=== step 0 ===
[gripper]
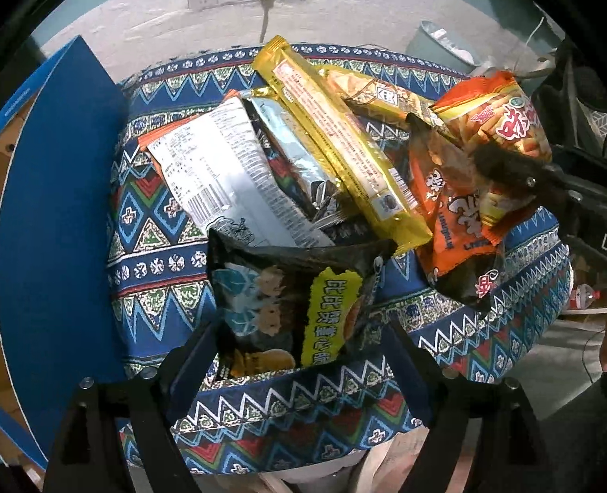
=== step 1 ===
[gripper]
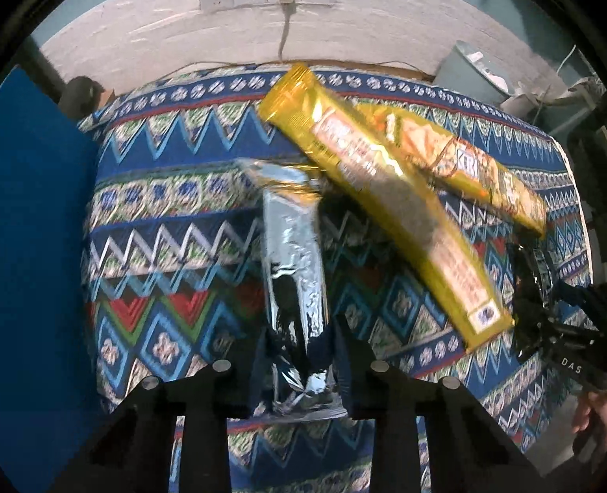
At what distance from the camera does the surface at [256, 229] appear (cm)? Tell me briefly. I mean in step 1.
That's 13.2 cm.
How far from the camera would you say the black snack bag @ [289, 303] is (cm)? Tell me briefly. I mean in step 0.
I'd say 11.7 cm.
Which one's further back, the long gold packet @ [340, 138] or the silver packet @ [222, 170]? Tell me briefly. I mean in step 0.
The farther one is the long gold packet.
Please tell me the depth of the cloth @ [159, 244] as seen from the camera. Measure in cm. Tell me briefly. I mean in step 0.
Close to 14.8 cm.
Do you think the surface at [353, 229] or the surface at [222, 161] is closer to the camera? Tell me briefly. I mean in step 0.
Should be the surface at [222, 161].
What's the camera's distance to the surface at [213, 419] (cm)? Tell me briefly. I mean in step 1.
It's about 5.0 cm away.
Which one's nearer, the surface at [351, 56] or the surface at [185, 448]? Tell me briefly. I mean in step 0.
Pretty sure it's the surface at [185, 448].
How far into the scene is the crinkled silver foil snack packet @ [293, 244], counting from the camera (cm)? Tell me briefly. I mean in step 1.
Depth: 10.6 cm.
